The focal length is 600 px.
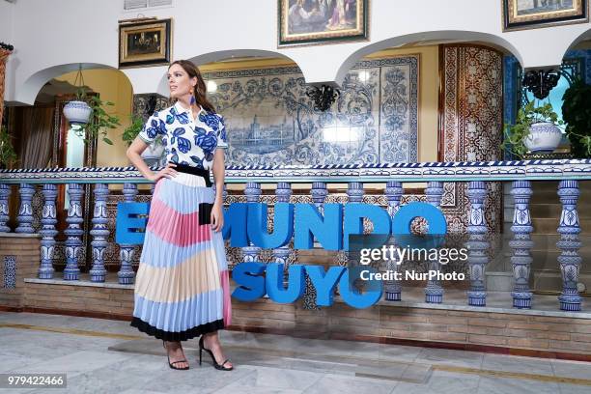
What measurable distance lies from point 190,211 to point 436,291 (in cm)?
194

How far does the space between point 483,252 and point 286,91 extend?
5227 millimetres

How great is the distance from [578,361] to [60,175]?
4.68 metres

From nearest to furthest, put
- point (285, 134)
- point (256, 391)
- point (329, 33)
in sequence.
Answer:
point (256, 391)
point (329, 33)
point (285, 134)

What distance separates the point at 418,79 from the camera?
8188mm

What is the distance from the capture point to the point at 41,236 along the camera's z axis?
5840 millimetres

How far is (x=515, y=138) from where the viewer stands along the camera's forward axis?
5.09m

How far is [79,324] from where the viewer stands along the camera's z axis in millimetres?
5133

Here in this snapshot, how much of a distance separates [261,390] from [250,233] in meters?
1.69

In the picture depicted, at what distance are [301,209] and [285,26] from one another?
1.90m

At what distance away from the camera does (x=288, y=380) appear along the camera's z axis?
343 centimetres

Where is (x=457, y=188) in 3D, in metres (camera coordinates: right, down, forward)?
(2.13, -0.11, 7.89)

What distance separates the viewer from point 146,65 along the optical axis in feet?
19.7

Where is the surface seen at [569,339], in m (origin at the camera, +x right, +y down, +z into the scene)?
(1.87, 0.97, 4.08)

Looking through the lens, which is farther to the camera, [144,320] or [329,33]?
[329,33]

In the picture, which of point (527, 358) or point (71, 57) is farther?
point (71, 57)

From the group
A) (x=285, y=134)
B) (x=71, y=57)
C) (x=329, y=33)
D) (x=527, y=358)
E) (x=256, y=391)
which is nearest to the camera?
(x=256, y=391)

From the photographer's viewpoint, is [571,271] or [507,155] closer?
[571,271]

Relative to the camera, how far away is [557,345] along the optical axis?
411cm

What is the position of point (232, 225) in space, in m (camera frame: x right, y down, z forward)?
(-0.50, 0.23, 4.74)

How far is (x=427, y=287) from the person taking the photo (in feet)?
14.4

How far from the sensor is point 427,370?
3652 millimetres

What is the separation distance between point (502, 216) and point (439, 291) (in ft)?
14.7
